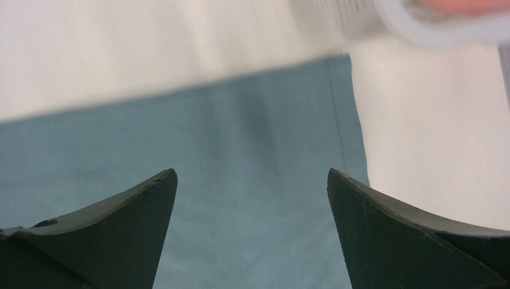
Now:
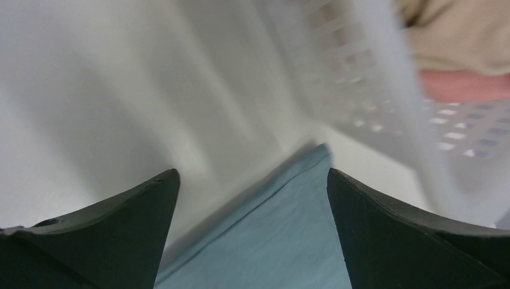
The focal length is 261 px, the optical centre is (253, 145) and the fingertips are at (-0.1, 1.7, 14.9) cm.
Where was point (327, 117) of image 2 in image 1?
[343, 25]
